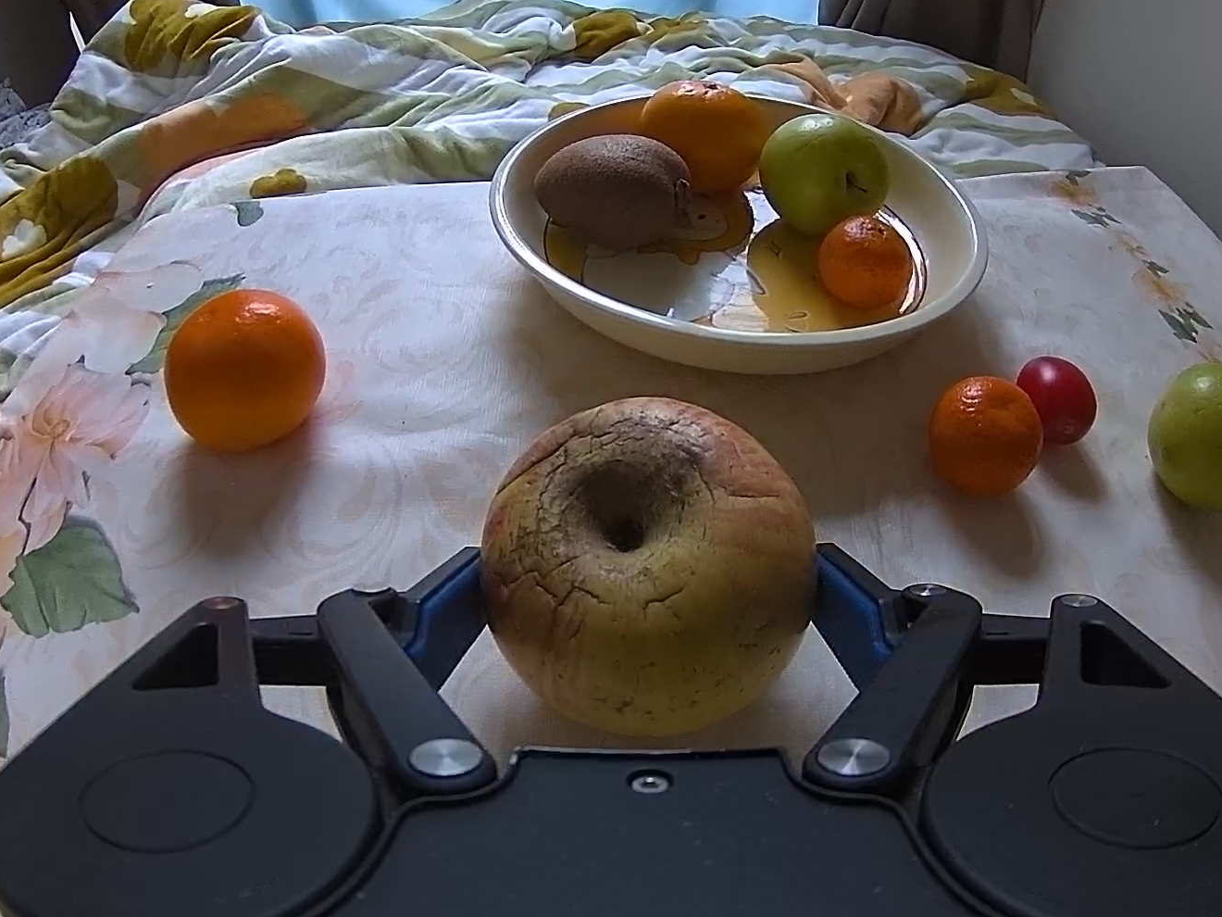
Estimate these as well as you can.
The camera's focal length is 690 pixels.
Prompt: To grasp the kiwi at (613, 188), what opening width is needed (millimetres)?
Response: roughly 62 mm

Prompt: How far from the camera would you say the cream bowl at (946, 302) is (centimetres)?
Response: It's roughly 21.1 cm from the lens.

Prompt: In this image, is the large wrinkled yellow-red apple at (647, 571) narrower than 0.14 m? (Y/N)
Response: Y

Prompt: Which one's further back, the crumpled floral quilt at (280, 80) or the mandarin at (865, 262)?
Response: The crumpled floral quilt sits farther back.

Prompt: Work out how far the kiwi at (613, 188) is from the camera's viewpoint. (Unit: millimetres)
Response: It's 248 mm away.

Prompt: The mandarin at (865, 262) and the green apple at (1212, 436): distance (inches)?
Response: ~5.5 in

